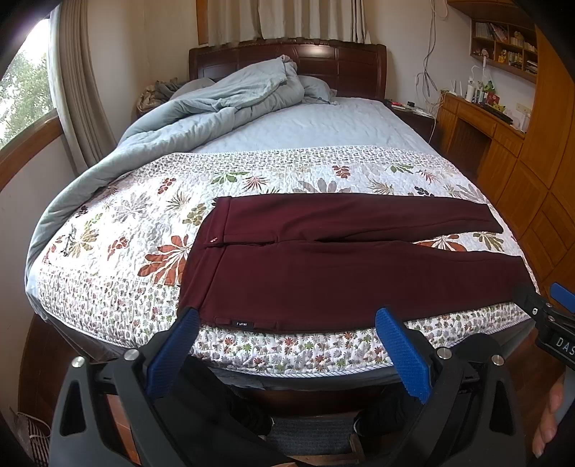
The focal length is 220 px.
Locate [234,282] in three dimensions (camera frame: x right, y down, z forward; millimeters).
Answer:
(-95, 67, 391)

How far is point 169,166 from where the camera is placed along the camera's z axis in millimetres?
757

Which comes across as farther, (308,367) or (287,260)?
(287,260)

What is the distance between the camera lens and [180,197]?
2.019 feet

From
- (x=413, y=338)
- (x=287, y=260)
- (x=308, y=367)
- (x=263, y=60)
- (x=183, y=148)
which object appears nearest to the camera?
(x=413, y=338)

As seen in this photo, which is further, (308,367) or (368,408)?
(368,408)

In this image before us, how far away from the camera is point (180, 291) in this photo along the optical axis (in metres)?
0.378

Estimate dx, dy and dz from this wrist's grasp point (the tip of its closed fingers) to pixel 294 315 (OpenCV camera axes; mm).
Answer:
(12, 79, 215)

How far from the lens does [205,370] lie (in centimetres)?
32.0

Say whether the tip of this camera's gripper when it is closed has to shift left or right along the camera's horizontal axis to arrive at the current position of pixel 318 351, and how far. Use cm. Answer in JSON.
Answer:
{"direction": "right", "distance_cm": 5.1}

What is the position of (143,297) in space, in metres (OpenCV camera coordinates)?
(-0.287, 0.105, 0.367)

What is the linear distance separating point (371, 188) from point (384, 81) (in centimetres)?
170.1

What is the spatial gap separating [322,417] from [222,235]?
0.669m

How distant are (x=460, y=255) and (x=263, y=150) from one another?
789 mm

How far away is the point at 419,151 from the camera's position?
84.7 cm

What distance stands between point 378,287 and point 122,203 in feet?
2.611

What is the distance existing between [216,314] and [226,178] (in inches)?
19.64

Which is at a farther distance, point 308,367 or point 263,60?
point 263,60

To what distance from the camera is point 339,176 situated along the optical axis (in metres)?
0.648

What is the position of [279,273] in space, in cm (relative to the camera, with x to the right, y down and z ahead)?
(-1.3, 5.1, 40.0)

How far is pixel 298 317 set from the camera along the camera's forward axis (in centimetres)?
34.4

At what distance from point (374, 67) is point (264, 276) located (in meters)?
2.076

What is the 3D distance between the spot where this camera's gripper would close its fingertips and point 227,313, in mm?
247

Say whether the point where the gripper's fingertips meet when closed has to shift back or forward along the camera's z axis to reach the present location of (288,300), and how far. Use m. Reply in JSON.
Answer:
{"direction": "forward", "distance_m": 0.237}

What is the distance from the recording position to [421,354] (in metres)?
0.071

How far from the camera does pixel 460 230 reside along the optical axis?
1.499ft

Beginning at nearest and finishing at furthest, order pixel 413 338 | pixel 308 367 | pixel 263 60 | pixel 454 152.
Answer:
pixel 413 338, pixel 308 367, pixel 263 60, pixel 454 152
